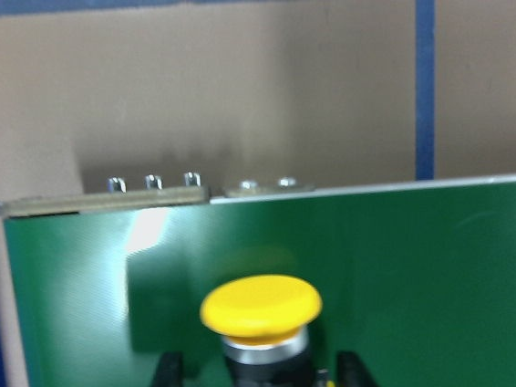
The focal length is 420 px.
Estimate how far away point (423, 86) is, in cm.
21.8
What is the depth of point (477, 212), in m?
0.157
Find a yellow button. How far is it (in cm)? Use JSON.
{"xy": [259, 309], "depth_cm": 12.9}
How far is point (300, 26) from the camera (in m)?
0.213
